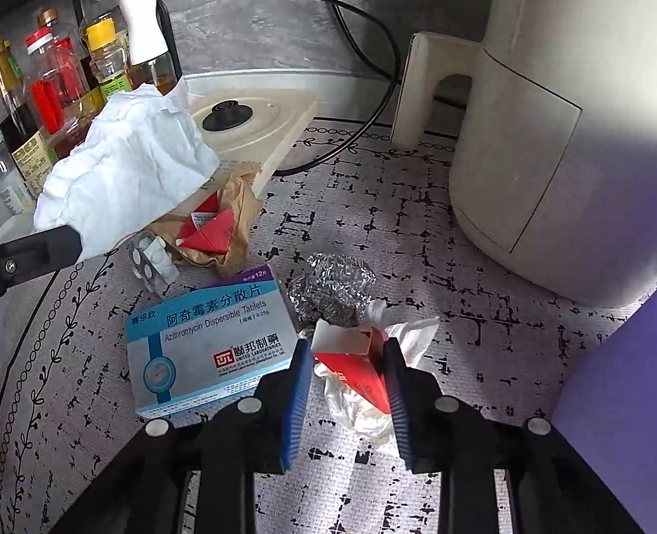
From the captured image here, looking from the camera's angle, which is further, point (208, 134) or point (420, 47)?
point (208, 134)

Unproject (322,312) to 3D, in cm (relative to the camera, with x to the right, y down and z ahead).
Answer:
(-0.3, 2.6, 17.5)

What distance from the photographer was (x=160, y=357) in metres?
0.15

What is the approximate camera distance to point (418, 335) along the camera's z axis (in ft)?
0.54

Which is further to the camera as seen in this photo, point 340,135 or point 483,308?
point 340,135

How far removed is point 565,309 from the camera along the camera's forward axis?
18.4 centimetres

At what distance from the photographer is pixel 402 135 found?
0.26 metres

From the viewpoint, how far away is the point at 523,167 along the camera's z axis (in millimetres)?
144

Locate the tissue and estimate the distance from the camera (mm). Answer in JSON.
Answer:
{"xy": [126, 177], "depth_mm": 119}

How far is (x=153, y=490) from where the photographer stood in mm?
47

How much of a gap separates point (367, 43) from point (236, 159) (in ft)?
0.66

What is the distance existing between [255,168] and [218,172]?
0.222 ft

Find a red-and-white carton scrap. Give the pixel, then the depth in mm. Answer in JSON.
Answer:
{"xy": [355, 359], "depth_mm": 114}

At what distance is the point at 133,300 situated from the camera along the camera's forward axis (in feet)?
0.67

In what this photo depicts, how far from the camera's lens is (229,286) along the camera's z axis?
0.18 meters

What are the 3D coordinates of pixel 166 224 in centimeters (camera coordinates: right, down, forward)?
(-11.7, -3.0, 20.4)

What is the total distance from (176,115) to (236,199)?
7.6 cm

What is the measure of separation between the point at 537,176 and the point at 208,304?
0.661 ft

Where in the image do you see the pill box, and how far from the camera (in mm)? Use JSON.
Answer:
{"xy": [207, 340], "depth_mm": 160}

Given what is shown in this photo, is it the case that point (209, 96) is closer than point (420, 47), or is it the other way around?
point (420, 47)
